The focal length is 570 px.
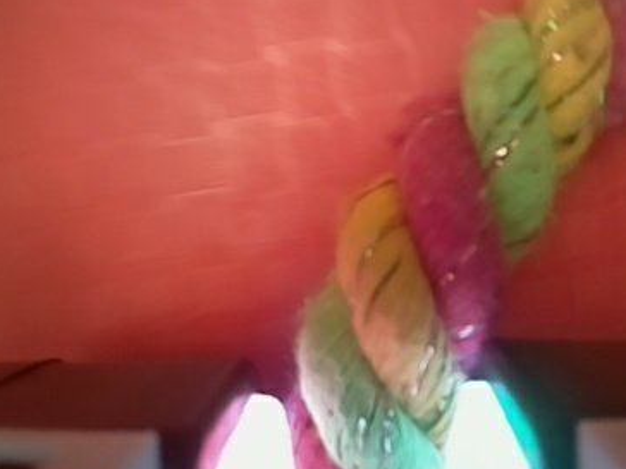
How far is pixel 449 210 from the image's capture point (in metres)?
0.070

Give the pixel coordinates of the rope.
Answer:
[444,286]

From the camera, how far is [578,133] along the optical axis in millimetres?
71

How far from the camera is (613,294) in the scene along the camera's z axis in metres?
0.079

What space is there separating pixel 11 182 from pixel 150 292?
0.027 meters

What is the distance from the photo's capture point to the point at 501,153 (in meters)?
0.070

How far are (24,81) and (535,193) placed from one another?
0.074 metres

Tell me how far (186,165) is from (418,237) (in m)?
0.035

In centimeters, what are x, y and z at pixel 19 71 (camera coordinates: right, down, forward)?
(-4.3, -2.4, 8.3)

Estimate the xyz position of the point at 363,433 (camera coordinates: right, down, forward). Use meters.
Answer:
(0.006, 0.025, 0.073)

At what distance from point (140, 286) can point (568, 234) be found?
0.062 m

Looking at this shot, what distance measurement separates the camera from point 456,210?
70 mm

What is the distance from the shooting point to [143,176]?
83mm

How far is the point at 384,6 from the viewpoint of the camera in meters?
0.078

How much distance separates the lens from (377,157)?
0.080m
